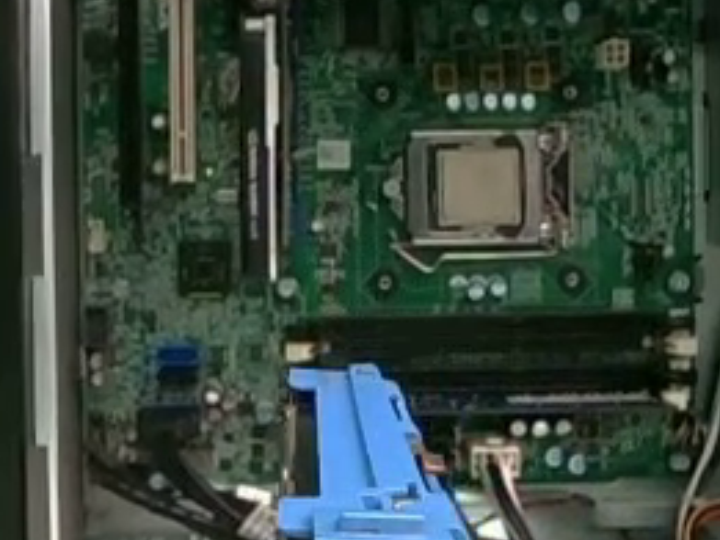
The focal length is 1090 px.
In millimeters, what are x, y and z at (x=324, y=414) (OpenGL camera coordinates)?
(-7, -28, -219)

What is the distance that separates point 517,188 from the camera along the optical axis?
432mm

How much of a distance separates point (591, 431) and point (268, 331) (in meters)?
0.133

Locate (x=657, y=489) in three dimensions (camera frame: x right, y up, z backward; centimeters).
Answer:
(12.1, -8.9, -45.6)

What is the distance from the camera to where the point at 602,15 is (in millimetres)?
434

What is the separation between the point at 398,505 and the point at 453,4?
30.5 centimetres

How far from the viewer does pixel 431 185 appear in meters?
0.430

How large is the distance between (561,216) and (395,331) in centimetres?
8.0

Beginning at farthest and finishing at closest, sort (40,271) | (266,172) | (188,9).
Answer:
(188,9), (266,172), (40,271)

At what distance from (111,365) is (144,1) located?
0.144 m

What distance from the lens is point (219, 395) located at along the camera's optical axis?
1.408ft

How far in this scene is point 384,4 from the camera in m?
0.429

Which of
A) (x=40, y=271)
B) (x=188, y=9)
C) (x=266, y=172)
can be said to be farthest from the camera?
(x=188, y=9)

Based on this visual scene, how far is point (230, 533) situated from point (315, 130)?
15.7cm

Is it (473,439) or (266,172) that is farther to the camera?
(473,439)

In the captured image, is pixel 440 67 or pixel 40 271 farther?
pixel 440 67

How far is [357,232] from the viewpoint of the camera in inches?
17.09

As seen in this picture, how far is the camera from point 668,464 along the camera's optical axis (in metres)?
0.449

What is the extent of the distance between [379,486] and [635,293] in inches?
11.52

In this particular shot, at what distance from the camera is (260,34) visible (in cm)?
36.0

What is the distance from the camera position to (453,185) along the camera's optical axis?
0.431m

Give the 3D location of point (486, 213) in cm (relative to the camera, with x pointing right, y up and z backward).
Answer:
(4.9, 2.3, -43.2)

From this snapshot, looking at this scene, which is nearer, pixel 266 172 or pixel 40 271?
pixel 40 271
